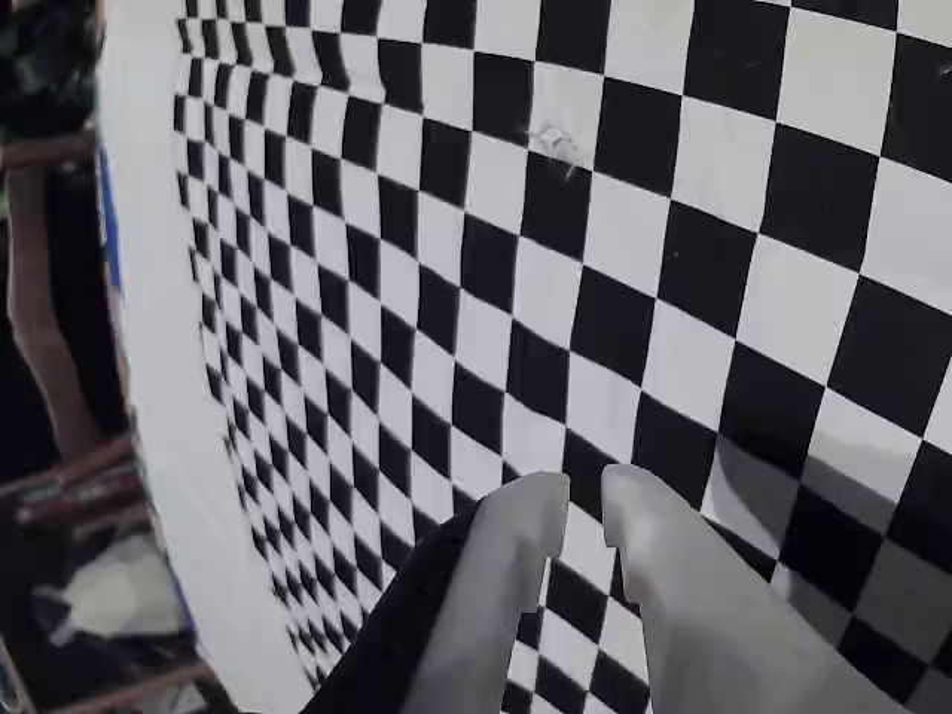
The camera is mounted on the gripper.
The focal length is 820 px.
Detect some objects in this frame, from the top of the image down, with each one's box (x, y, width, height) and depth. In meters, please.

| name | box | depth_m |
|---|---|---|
| black and white checkered sheet | [174, 0, 778, 714] | 0.207 |
| wooden chair | [0, 128, 216, 586] | 0.740 |

